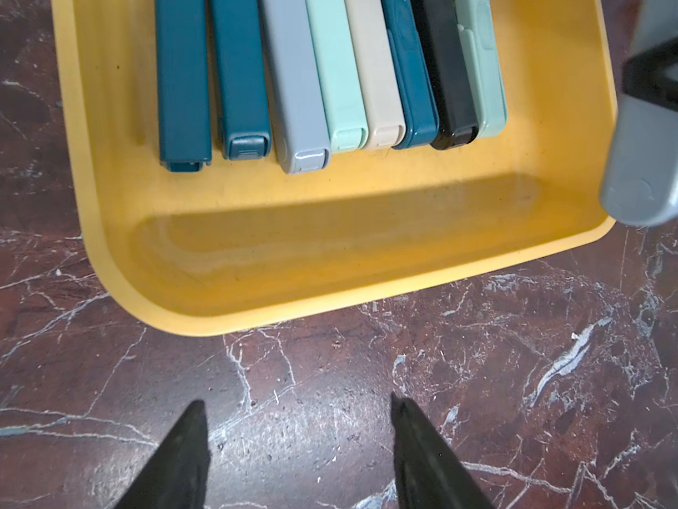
In which direction and by how much should the end effector translate sideways to align with the yellow tray near (232, 247)? In centimetres, please.
=> left 4.2
What's the forward offset of the yellow tray near (232, 247) from the fingertips along the tool axis? In centimetres, please. Number only.
=> 13.5
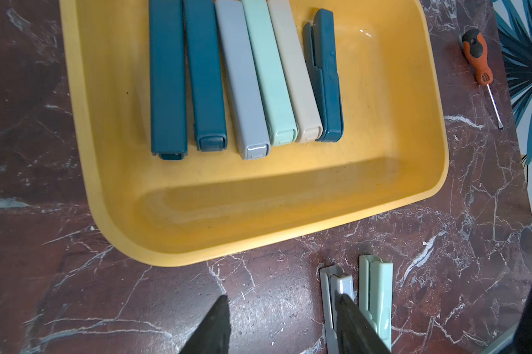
In which direction and by how much should the end effector translate sideways to align with the yellow tray near (201, 208)? In centimetres, please.
=> left 7.9
What's the forward offset of the yellow tray near (201, 208) from the fingertips along the tool axis? In centimetres, please. Number only.
=> 11.9
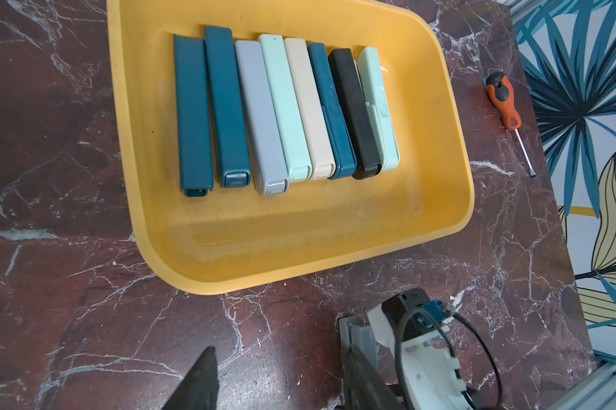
In which direction and by how much should the end effector translate sideways to align with the yellow tray near (229, 240)? In centimetres, please.
=> left 4.9
What's the forward offset of the yellow tray near (229, 240) from the fingertips along the tool axis? In centimetres, please. Number only.
=> 14.8
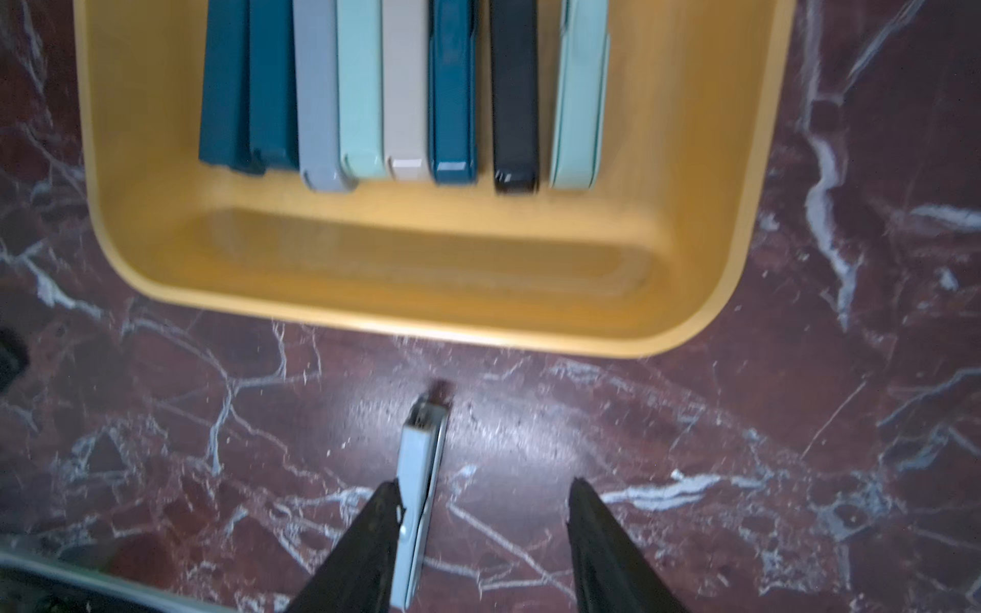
In which direction and by how much should the end effector translate sideways to align with the yellow tray near (608, 271)? In centimetres, please.
=> right 8.3
What's the forward offset of the yellow tray near (608, 271) from the fingertips along the tool axis? In centimetres, please. Number only.
=> 15.3
